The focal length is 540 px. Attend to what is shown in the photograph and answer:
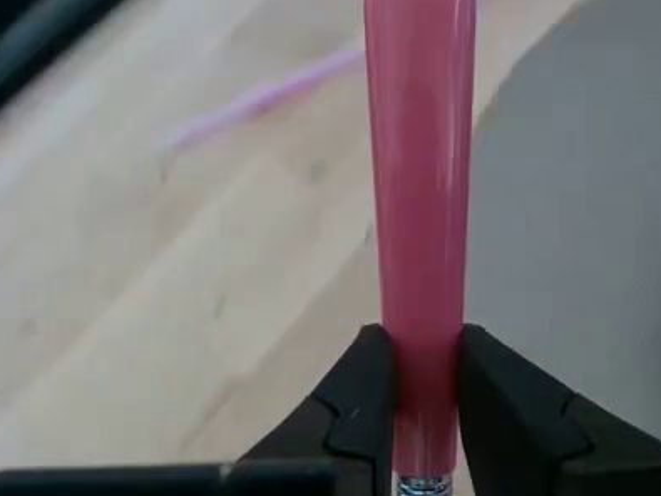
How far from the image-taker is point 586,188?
244mm

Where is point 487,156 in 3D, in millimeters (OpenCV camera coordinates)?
(79, -46, 268)

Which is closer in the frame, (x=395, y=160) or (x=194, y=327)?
(x=395, y=160)

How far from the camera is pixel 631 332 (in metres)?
0.210

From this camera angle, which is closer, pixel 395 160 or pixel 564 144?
pixel 395 160

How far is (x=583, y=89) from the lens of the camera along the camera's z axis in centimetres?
26.7

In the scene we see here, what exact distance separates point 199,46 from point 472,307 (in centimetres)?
26.9

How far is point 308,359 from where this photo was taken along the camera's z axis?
25.3 centimetres

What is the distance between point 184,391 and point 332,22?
24.1cm

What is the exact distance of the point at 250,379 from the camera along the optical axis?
0.259 meters

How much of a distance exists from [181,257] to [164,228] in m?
0.025

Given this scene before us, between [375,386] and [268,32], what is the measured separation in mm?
336

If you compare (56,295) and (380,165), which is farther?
(56,295)

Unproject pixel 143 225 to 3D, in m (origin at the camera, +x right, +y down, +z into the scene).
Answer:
(-0.109, -0.013, 0.325)

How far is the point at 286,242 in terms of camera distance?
0.939ft

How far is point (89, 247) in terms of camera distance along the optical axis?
1.085 ft

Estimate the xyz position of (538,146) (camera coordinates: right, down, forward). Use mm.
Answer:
(103, -50, 261)

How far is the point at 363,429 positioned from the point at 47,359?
287 millimetres

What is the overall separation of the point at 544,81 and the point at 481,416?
0.242m

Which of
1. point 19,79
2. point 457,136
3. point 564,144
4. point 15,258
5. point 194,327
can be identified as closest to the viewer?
point 457,136

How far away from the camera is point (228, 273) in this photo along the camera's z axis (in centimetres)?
29.0

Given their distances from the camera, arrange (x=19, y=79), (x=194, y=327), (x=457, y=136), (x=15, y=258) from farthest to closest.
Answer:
(x=19, y=79) → (x=15, y=258) → (x=194, y=327) → (x=457, y=136)

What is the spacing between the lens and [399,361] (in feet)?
0.312
